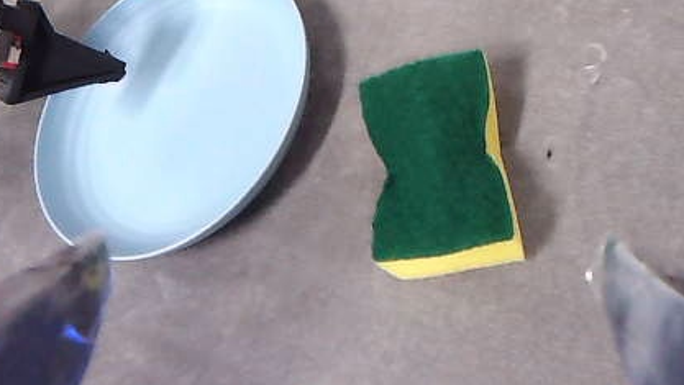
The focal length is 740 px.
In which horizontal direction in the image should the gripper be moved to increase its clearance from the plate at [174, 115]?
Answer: right
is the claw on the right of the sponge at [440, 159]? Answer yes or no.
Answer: no
